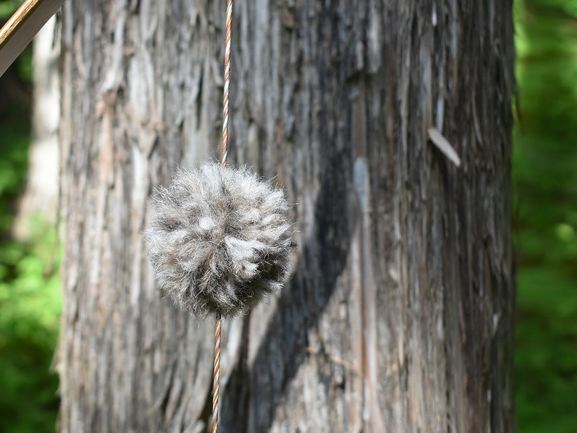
- Along the viewing direction, how far away is the gray wool puff? Tell me briefly.
- Around 187 mm.
- Along the viewing direction, how far away is the spot at (x=449, y=120)? Tell me briefly.
- Around 222 mm.
- Along the viewing direction, how far away is the spot at (x=375, y=257)? Tell me briefly.
- Around 218 mm.
- Along the viewing direction, how far away is the spot at (x=254, y=61)? Tell me briefly.
- Around 220 mm.
- Along the viewing direction, how far away is the spot at (x=499, y=137)? Tell me briefly.
- Around 237 mm.
